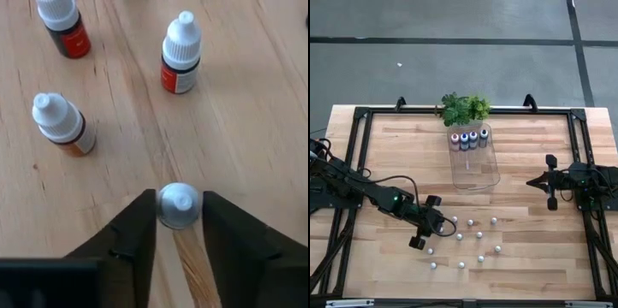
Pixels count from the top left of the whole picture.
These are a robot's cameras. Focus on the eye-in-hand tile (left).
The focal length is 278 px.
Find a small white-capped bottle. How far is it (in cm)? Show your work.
Location: (177, 205)
Edge pixels: (178, 182), (178, 229)
Span in the image = 229 - 182 = 47 px
Physical span: about 1.8 cm
Depth = focal length * physical span / span in the image = 278 * 1.8 / 47 = 10.6 cm
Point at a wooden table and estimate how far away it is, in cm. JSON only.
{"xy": [269, 120], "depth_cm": 14.7}
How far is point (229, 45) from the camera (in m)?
0.159
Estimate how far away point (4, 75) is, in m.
0.156
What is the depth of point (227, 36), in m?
0.161
